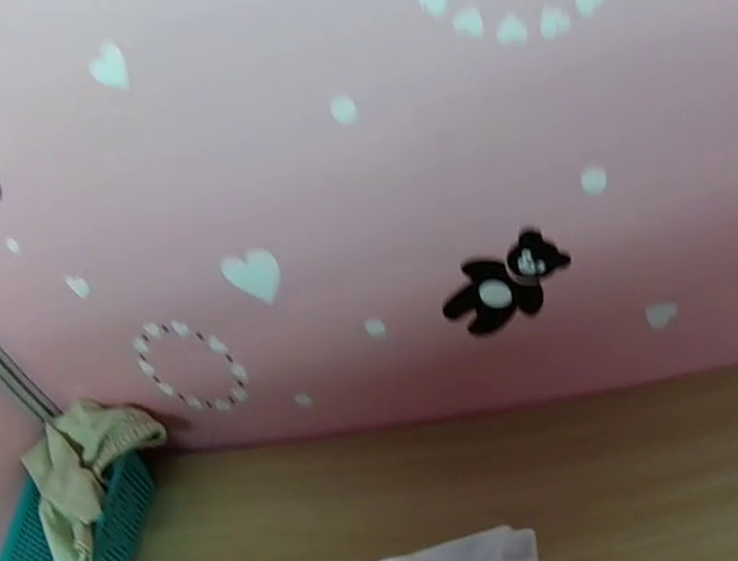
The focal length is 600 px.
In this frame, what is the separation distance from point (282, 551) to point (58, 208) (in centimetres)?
48.8

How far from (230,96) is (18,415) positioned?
0.707 metres

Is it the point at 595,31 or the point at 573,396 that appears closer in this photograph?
the point at 595,31

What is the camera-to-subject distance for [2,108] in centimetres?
53.3

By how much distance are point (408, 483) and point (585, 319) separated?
0.281 m

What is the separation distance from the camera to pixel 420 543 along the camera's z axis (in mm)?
600

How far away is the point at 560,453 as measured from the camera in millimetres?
610

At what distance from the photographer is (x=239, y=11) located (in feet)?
1.439

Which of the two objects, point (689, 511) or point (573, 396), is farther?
point (573, 396)

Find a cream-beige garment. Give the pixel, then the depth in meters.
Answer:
(84, 455), 0.783 meters

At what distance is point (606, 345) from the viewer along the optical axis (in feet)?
1.968

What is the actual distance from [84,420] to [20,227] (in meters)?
0.331

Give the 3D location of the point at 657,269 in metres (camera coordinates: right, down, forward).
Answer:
(0.277, -0.012, 0.525)

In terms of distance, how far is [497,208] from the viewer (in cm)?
51.8

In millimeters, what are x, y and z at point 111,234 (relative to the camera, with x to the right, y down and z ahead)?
(-296, -53, 622)

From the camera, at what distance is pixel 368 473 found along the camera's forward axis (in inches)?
27.71

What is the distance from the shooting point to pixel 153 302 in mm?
679

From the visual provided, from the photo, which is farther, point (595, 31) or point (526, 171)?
point (526, 171)
